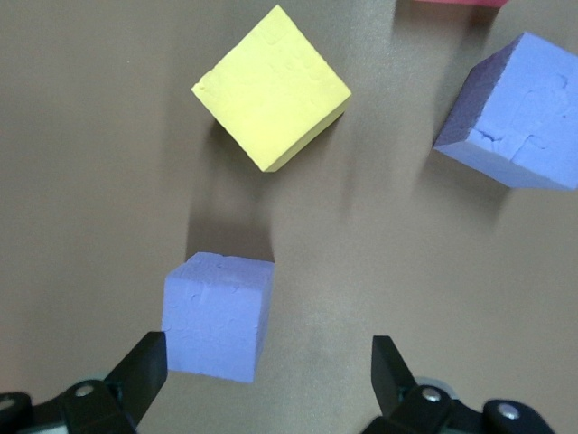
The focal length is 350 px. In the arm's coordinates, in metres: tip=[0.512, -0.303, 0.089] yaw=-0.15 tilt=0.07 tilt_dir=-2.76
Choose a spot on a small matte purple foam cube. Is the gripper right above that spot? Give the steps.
Small matte purple foam cube: pixel (218, 296)
Where the gripper would land: (285, 288)
Error right in the image ~ -0.034 m
Error up in the image ~ 0.014 m, ignoring height (the point only appears below the landing spot because of the viewpoint)
Image right, in the arm's axes = (cos(yaw), sin(yaw)) = (cos(-0.15), sin(-0.15)) = (0.989, -0.149)
Image up, in the arm's axes = (-sin(yaw), cos(yaw)) = (0.149, 0.989)
Move = error right * image right + error up * image up = -0.034 * (0.989, -0.149) + 0.014 * (0.149, 0.989) = (-0.032, 0.019) m
Target = tip + move = (0.512, -0.303) + (-0.032, 0.019) = (0.480, -0.284) m
Distance to move = sqrt((-0.032)**2 + 0.019**2) = 0.037 m
Lined up (within 0.02 m)? 0.037 >= 0.02, so no
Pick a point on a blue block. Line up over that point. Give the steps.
Blue block: pixel (510, 127)
Where the gripper would land: (285, 288)
Error right in the image ~ 0.125 m
Error up in the image ~ 0.105 m
Image right, in the arm's axes = (cos(yaw), sin(yaw)) = (cos(-0.15), sin(-0.15)) = (0.989, -0.149)
Image up, in the arm's axes = (-sin(yaw), cos(yaw)) = (0.149, 0.989)
Move = error right * image right + error up * image up = 0.125 * (0.989, -0.149) + 0.105 * (0.149, 0.989) = (0.139, 0.085) m
Target = tip + move = (0.512, -0.303) + (0.139, 0.085) = (0.651, -0.218) m
Distance to move = sqrt(0.139**2 + 0.085**2) = 0.163 m
Lined up before the move (within 0.02 m)? 0.163 >= 0.02, so no
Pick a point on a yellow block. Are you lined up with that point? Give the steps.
Yellow block: pixel (274, 92)
Where the gripper would land: (285, 288)
Error right in the image ~ 0.002 m
Error up in the image ~ 0.126 m
Image right, in the arm's axes = (cos(yaw), sin(yaw)) = (cos(-0.15), sin(-0.15)) = (0.989, -0.149)
Image up, in the arm's axes = (-sin(yaw), cos(yaw)) = (0.149, 0.989)
Move = error right * image right + error up * image up = 0.002 * (0.989, -0.149) + 0.126 * (0.149, 0.989) = (0.021, 0.124) m
Target = tip + move = (0.512, -0.303) + (0.021, 0.124) = (0.533, -0.179) m
Distance to move = sqrt(0.021**2 + 0.124**2) = 0.126 m
Lined up (within 0.02 m)? 0.126 >= 0.02, so no
